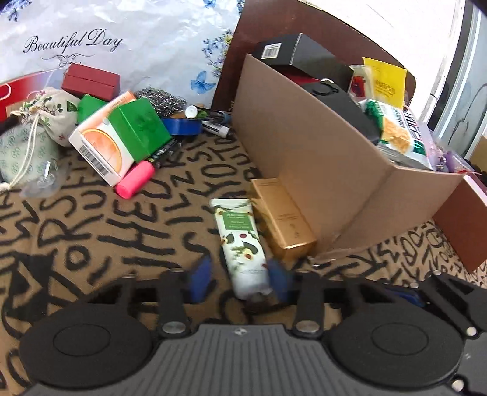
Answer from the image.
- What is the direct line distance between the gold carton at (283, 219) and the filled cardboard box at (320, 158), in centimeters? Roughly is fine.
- 6 centimeters
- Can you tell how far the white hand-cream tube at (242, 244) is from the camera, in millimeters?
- 173 millimeters
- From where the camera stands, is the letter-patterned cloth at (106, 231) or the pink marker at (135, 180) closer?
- the letter-patterned cloth
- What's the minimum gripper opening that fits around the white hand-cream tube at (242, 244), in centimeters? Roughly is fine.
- 3 centimeters
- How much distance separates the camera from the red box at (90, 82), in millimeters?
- 187 millimeters
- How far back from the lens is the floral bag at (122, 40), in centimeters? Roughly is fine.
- 21 centimeters
